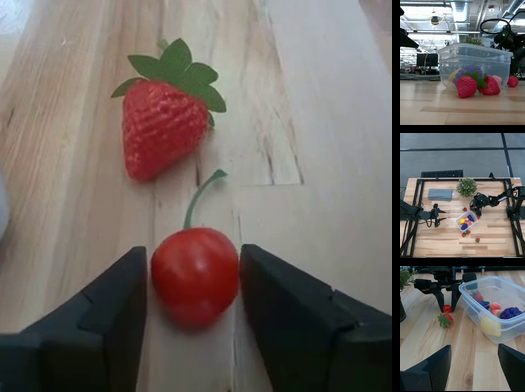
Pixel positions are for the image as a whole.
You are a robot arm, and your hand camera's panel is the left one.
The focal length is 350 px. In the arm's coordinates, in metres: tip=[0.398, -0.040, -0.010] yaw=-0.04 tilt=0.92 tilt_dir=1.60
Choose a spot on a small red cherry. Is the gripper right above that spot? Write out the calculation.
Small red cherry: at (195, 276)
Spot straight below the gripper: (196, 259)
Gap right in the image ≈ -0.001 m
Gap up in the image ≈ -0.010 m
Image right, in the arm's axes = (cos(yaw), sin(yaw)) = (cos(-0.04), sin(-0.04)) = (0.999, -0.040)
Image up, in the arm's axes = (-sin(yaw), cos(yaw)) = (0.040, 0.999)
Move = gap right × image right + gap up × image up = -0.001 × (0.999, -0.040) + (-0.010) × (0.040, 0.999) = (-0.001, -0.010) m
New position = tip + move = (0.398, -0.040) + (-0.001, -0.010) = (0.397, -0.050) m
Distance to move = √((-0.001)² + (-0.010)²) = 0.010 m
Lined up (within 0.02 m)? 0.010 < 0.02, so yes
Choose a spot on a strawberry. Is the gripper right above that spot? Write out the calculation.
Strawberry: at (166, 114)
Spot straight below the gripper: (196, 259)
Gap right in the image ≈ -0.009 m
Gap up in the image ≈ 0.043 m
Image right, in the arm's axes = (cos(yaw), sin(yaw)) = (cos(-0.04), sin(-0.04)) = (0.999, -0.040)
Image up, in the arm's axes = (-sin(yaw), cos(yaw)) = (0.040, 0.999)
Move = gap right × image right + gap up × image up = -0.009 × (0.999, -0.040) + 0.043 × (0.040, 0.999) = (-0.007, 0.043) m
New position = tip + move = (0.398, -0.040) + (-0.007, 0.043) = (0.391, 0.003) m
Distance to move = √((-0.007)² + 0.043²) = 0.044 m
Lined up (within 0.02 m)? 0.044 ≥ 0.02, so no
